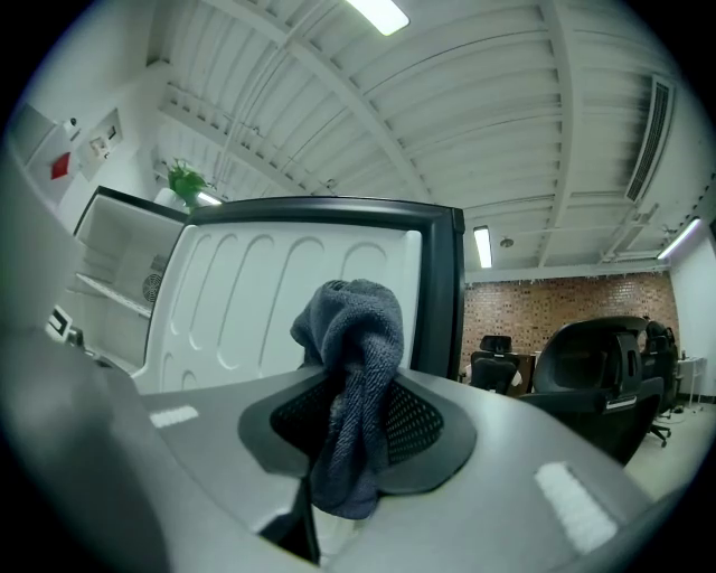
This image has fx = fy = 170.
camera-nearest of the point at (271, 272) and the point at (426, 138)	The point at (271, 272)
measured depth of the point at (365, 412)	0.08 m
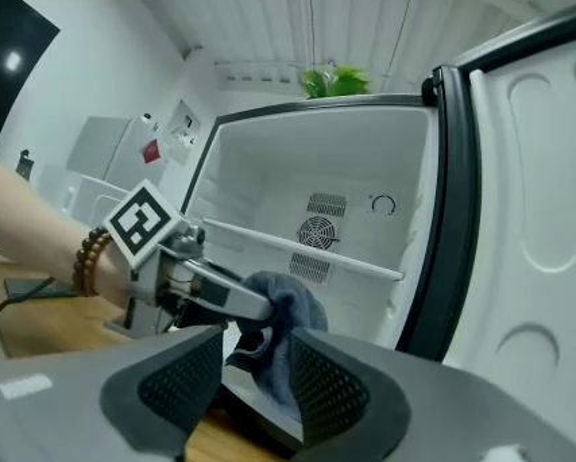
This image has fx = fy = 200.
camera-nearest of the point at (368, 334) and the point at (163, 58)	The point at (368, 334)
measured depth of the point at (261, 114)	0.33 m
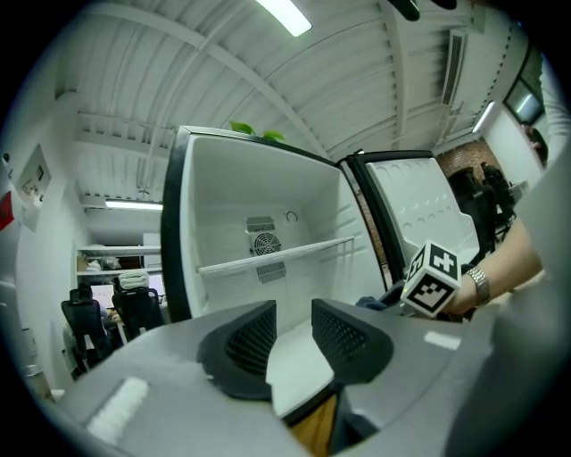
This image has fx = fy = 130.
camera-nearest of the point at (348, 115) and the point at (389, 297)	The point at (389, 297)
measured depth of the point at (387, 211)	0.29 m
